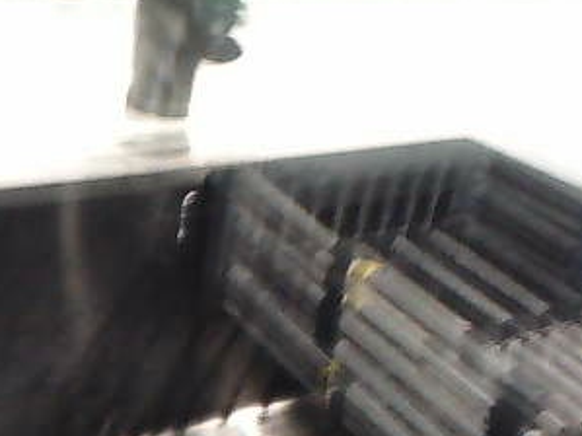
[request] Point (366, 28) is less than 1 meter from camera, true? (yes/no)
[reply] yes
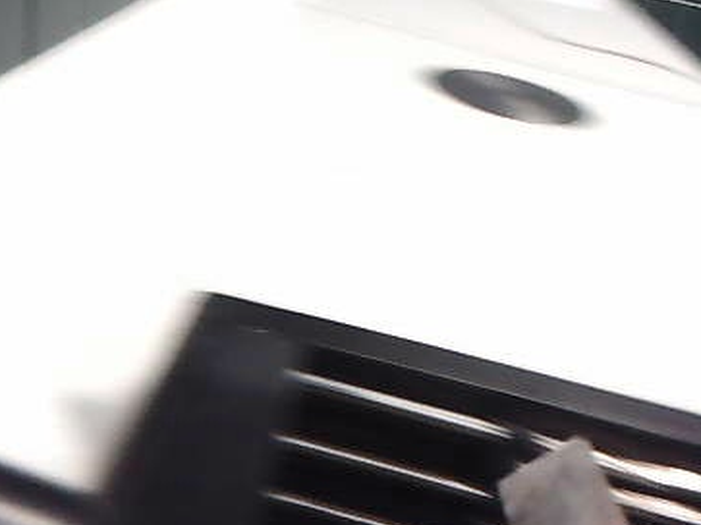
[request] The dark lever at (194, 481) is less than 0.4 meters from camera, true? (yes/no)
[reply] yes
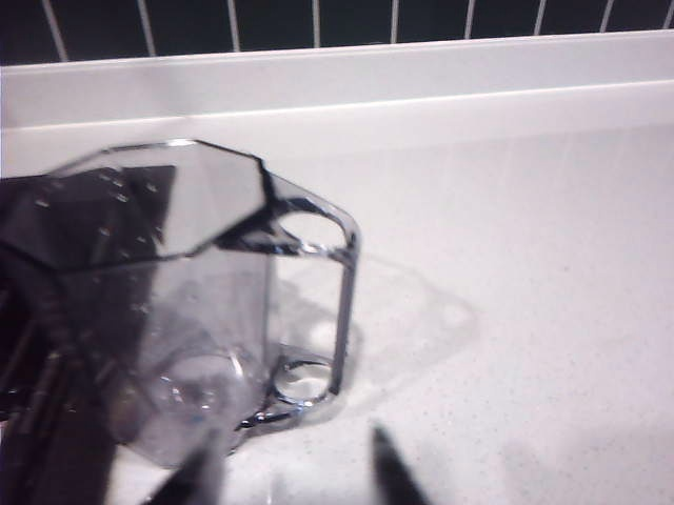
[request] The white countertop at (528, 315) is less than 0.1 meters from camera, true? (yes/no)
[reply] no
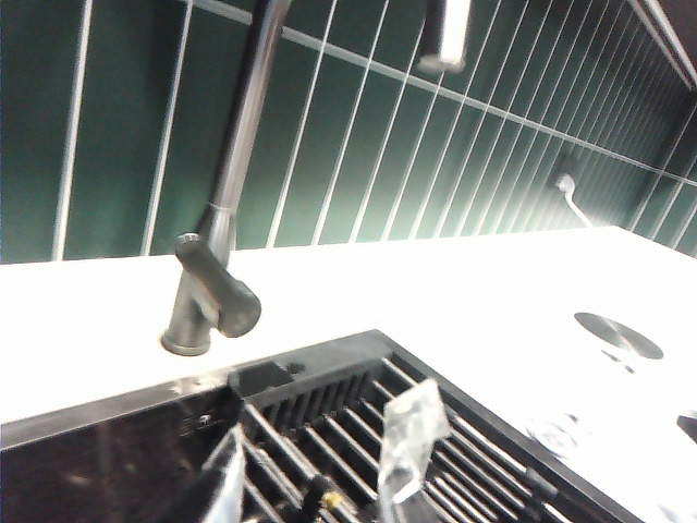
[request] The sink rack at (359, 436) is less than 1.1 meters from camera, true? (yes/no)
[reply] yes
